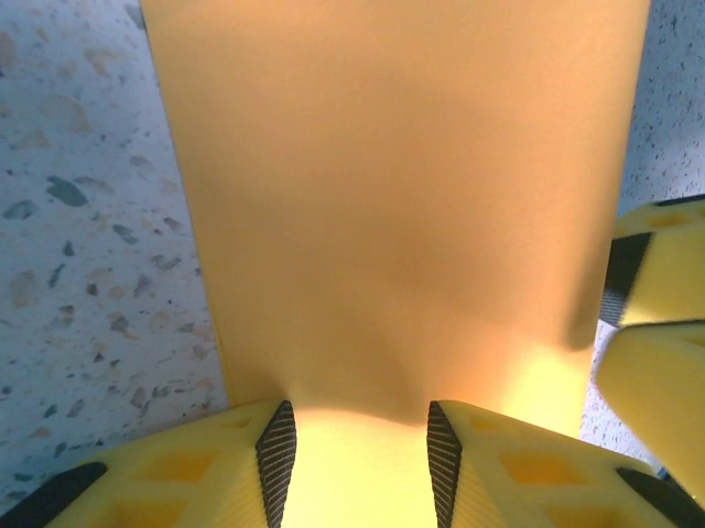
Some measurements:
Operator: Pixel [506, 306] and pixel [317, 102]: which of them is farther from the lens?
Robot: pixel [506, 306]
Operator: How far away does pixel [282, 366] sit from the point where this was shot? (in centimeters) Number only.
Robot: 8.7
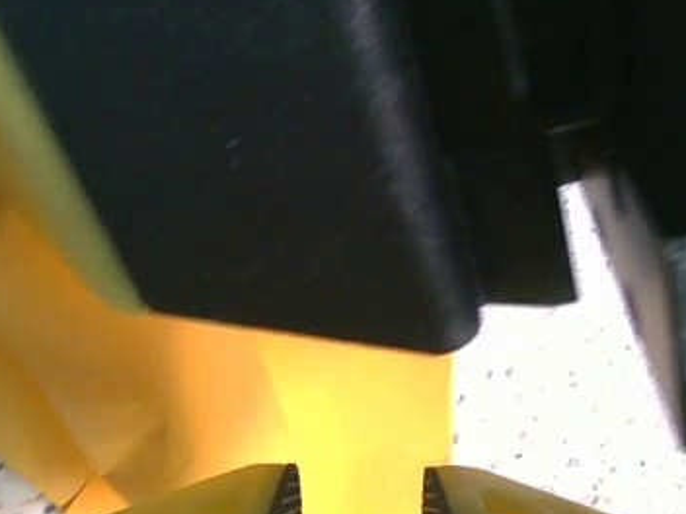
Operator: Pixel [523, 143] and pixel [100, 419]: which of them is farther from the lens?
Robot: pixel [100, 419]
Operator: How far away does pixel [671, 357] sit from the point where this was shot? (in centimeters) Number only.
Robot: 6.0
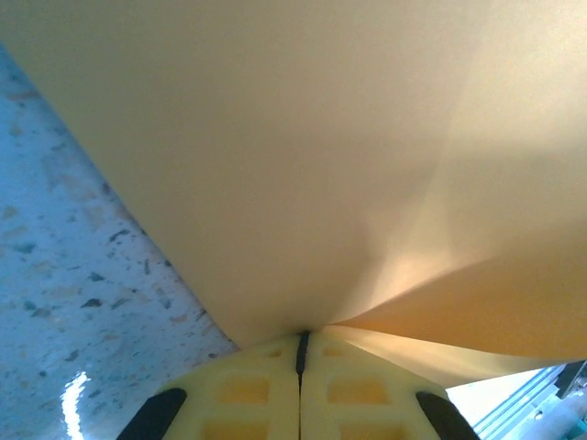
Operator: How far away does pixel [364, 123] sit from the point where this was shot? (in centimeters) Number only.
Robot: 7.0
